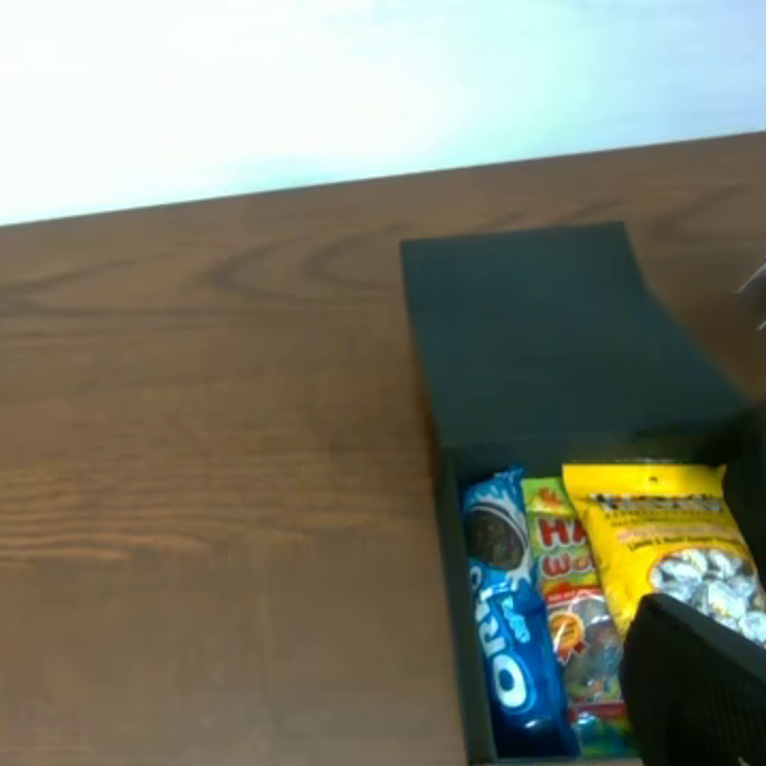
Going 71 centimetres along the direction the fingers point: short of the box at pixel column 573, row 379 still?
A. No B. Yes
A
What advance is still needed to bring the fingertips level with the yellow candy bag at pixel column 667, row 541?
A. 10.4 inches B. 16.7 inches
A
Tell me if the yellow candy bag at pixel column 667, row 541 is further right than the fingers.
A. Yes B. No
A
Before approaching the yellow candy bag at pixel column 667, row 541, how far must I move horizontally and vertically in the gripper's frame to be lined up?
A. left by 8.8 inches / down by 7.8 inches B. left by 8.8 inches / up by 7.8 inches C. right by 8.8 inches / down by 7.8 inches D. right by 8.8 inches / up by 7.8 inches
C
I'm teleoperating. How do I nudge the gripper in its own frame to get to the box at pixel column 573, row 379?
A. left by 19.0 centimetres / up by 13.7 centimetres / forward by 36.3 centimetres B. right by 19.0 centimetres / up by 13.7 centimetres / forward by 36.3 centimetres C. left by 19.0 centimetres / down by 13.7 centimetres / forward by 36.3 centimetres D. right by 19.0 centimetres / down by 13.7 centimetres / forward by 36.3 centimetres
D
